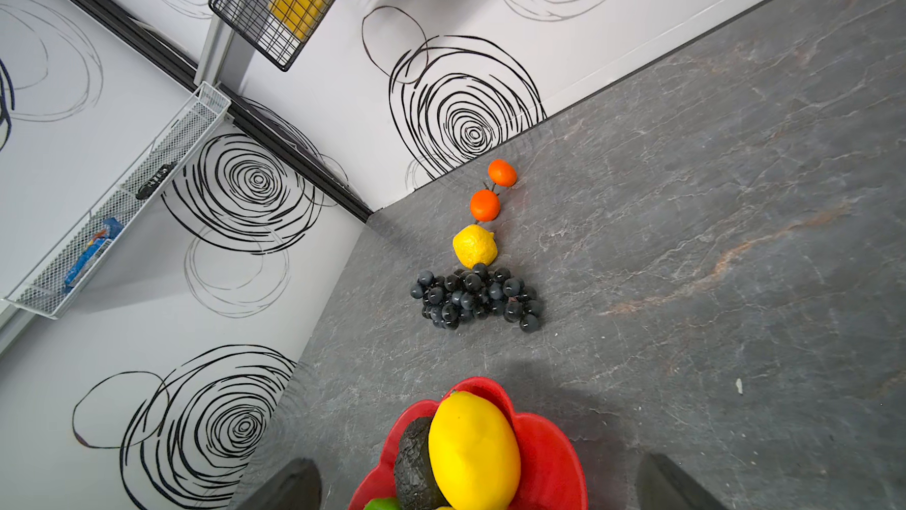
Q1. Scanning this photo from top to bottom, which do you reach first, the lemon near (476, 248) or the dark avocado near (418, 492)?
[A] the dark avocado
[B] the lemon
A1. B

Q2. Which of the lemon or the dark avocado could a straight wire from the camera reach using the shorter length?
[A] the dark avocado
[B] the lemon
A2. A

